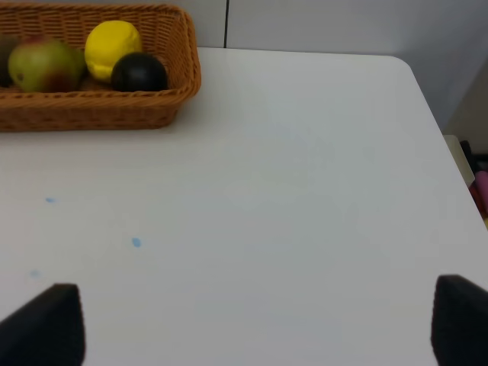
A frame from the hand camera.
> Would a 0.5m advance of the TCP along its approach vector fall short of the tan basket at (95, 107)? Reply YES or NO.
NO
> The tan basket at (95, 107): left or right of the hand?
left
